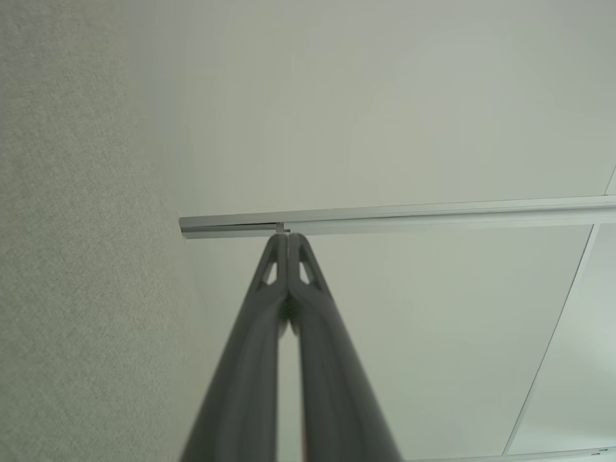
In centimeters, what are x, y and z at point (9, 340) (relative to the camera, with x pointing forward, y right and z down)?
(15.6, -15.9, 5.8)

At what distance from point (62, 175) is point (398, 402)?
3.723ft

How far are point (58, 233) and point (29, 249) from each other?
24mm

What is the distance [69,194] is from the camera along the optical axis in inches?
8.07

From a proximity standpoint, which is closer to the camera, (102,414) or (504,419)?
(102,414)

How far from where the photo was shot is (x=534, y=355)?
963 millimetres

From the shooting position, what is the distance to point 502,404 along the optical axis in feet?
3.480

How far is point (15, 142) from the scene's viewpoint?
0.539 feet

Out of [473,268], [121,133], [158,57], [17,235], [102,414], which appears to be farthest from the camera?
[473,268]

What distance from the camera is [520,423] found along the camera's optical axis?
3.669ft

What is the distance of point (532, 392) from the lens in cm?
104.2

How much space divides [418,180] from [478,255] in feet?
0.870

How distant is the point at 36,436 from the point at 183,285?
22.9 cm

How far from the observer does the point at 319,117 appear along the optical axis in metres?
0.638

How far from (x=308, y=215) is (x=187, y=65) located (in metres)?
0.400

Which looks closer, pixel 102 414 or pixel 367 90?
pixel 102 414

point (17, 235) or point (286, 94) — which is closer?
point (17, 235)

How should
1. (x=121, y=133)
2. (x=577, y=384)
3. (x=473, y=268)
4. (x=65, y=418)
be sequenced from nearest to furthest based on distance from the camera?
(x=65, y=418) → (x=121, y=133) → (x=473, y=268) → (x=577, y=384)

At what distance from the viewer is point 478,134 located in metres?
0.664

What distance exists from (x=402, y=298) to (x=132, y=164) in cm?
74.7

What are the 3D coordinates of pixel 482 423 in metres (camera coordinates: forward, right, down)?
(1.105, 0.600, 0.662)

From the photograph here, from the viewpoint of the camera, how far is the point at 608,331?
0.926 metres

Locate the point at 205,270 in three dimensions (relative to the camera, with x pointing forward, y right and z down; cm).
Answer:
(80.4, -26.7, 10.2)
